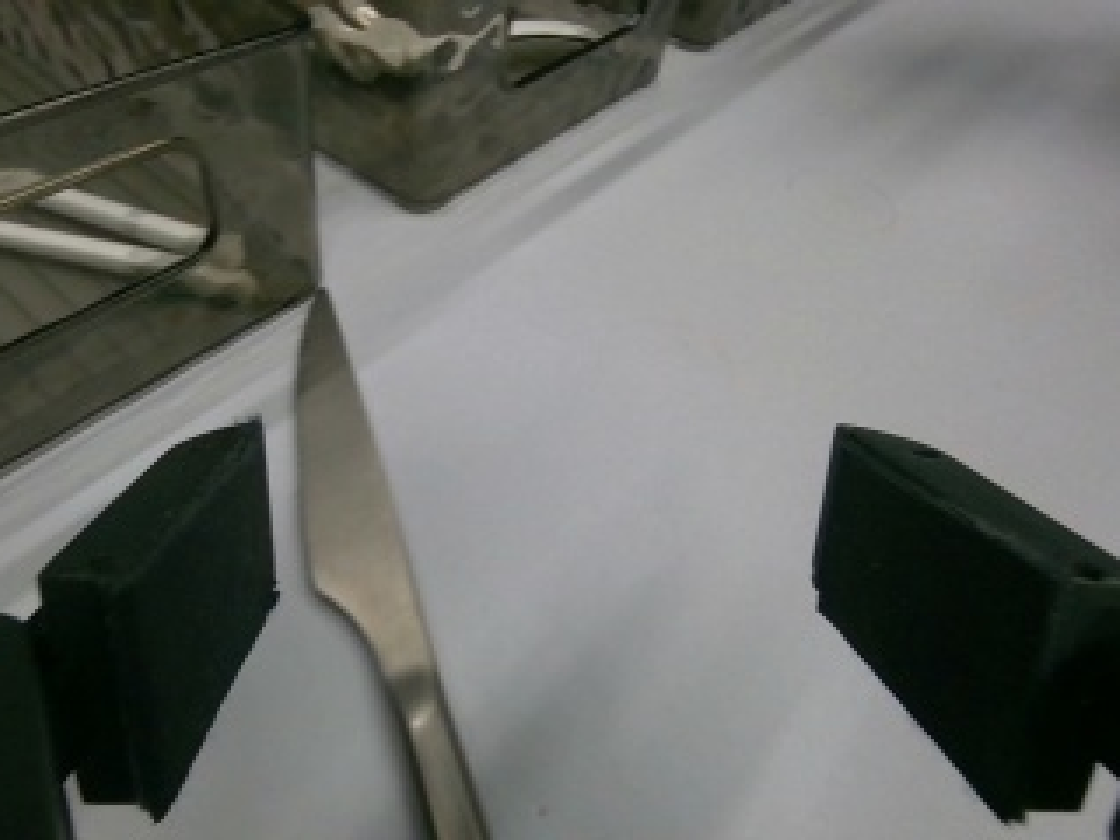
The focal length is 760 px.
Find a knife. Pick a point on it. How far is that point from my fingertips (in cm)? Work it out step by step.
Where the fingertips would meet: at (544, 471), depth ~ 11.4 cm
Knife: at (362, 523), depth ~ 17.5 cm
Forward = object depth - fingertip depth = 17.5 - 11.4 = 6.1 cm
Right of the fingertips ~ -3.7 cm
Down from the fingertips ~ 1.6 cm
Straight-line distance = sqrt(forward**2 + right**2 + down**2) = sqrt(6.1**2 + (-3.7)**2 + 1.6**2) = 7.3 cm
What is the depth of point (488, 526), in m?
0.180
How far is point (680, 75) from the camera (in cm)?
33.4
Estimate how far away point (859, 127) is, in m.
0.316
